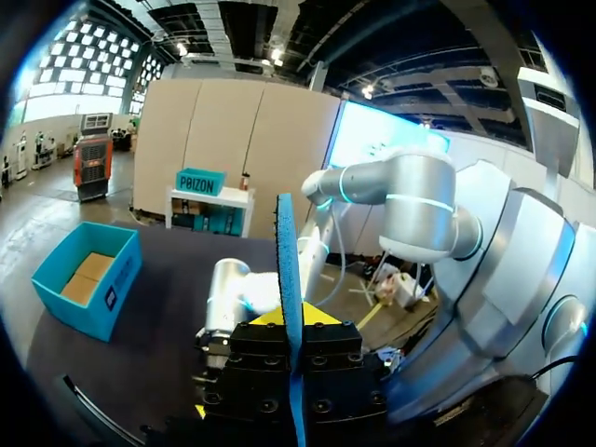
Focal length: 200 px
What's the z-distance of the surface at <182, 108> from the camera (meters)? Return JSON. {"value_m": 1.65}
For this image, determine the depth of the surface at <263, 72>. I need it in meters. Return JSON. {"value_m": 4.93}
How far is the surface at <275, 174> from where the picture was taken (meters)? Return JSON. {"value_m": 2.04}
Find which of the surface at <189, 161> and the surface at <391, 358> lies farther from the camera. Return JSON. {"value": "surface at <189, 161>"}
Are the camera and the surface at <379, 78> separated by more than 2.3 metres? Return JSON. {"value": true}
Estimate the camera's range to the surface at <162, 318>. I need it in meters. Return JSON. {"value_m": 0.42}
